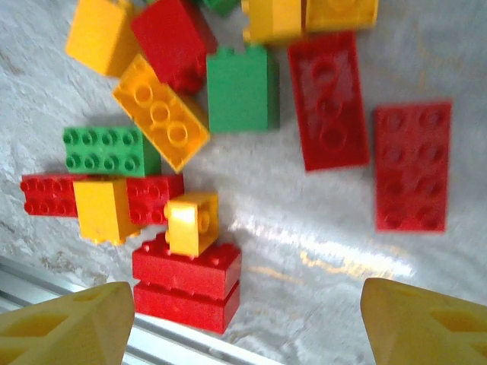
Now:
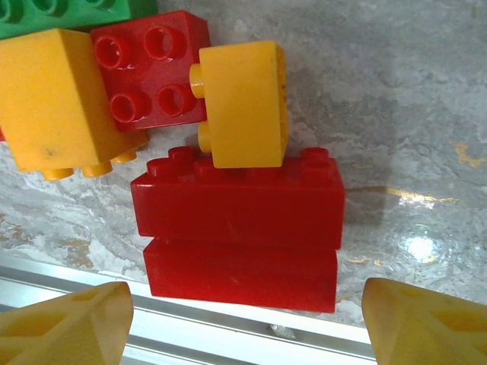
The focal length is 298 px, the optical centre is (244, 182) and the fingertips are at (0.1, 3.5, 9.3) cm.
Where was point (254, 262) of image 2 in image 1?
[185, 301]
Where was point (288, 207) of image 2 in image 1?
[201, 275]
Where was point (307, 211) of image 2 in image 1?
[209, 279]
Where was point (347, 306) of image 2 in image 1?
[251, 340]
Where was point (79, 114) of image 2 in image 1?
[114, 217]
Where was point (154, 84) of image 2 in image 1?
[150, 206]
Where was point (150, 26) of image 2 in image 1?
[151, 184]
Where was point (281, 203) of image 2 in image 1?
[198, 273]
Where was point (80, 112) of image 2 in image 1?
[114, 216]
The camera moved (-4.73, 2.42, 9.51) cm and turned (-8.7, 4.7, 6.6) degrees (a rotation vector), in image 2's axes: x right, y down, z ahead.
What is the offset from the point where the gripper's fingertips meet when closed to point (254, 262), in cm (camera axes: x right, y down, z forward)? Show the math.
In image 1: (185, 301)
Lens distortion: small
Corrected for the turn = (185, 301) rotated by (8.7, -4.7, -6.6) degrees = (174, 260)
Disparity in x = 174 - 254 = -80 px
Pixels from centre = 174 - 244 = -70 px
Depth = (focal length × move right - pixels from centre × move ahead) / disparity = (298 × (-4.73) - (-70) × 9.51) / (-80) = (-1409.54 - (-665.7)) / (-80) = -743.84 / (-80) = 9.3 cm
Right of the camera = (x - centre x) × depth / focal length = (254 - 244) × 9.3 / 298 = 0.3 cm
Down from the camera = (y - centre y) × depth / focal length = (262 - 182) × 9.3 / 298 = 2.5 cm
Offset = (right, down, depth) - fingertips = (0.3, 2.5, 9.3) - (0.1, 3.5, 9.3) = (0.2, -1.0, 0.0) cm
If I closed now, would that point be between the fingertips? yes
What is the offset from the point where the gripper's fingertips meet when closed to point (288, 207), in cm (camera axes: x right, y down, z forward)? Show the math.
In image 1: (201, 275)
Lens distortion: small
Corrected for the turn = (201, 275) rotated by (8.7, -4.7, -6.6) degrees = (186, 234)
Disparity in x = 186 - 288 = -102 px
Pixels from centre = 186 - 244 = -58 px
Depth = (focal length × move right - pixels from centre × move ahead) / disparity = (298 × (-4.73) - (-58) × 9.51) / (-102) = (-1409.54 - (-551.58)) / (-102) = -857.96 / (-102) = 8.4 cm
Right of the camera = (x - centre x) × depth / focal length = (288 - 244) × 8.4 / 298 = 1.2 cm
Down from the camera = (y - centre y) × depth / focal length = (207 - 182) × 8.4 / 298 = 0.7 cm
Offset = (right, down, depth) - fingertips = (1.2, 0.7, 8.4) - (0.1, 3.5, 9.3) = (1.1, -2.8, -0.9) cm
If I closed now, would that point be between the fingertips? no
